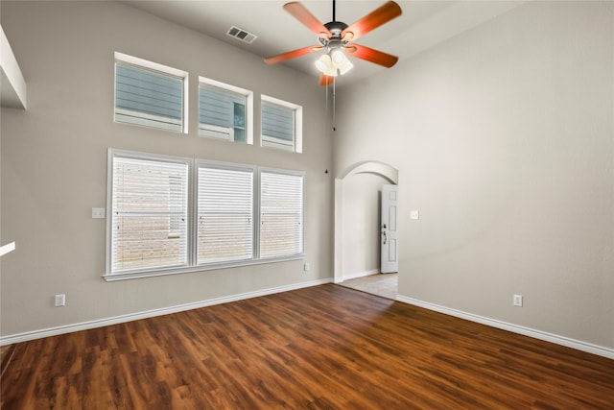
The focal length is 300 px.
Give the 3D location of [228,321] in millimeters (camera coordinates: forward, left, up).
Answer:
(3730, 976, -1449)

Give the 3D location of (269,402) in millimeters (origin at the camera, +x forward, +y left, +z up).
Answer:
(2139, 271, -1414)

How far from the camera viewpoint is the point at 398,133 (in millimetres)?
4785

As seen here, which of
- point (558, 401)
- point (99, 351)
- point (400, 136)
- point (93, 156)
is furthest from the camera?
point (400, 136)

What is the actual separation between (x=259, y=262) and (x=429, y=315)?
2.61 m

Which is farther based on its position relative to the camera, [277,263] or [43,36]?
[277,263]

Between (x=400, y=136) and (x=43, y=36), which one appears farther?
(x=400, y=136)

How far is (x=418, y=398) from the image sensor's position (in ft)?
7.18

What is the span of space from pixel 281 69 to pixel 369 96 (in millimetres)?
1601

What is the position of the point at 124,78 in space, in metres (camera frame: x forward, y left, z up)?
(3.84, 2.35, 1.63)

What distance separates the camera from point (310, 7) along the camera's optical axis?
358 centimetres

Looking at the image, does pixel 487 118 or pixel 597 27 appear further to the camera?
pixel 487 118

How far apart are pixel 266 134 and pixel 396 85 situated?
90.3 inches

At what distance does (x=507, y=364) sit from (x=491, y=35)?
148 inches

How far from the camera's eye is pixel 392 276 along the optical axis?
6.65m

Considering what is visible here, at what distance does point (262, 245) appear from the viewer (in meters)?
4.93

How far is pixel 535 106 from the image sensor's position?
3.39 metres

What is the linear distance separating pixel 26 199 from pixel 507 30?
18.8ft

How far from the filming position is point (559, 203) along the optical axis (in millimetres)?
3213

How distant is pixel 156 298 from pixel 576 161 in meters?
5.09

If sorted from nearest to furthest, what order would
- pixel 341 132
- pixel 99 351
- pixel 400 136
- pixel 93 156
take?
pixel 99 351, pixel 93 156, pixel 400 136, pixel 341 132

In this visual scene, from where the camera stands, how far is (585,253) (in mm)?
3045

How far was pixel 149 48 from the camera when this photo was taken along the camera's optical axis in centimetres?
387
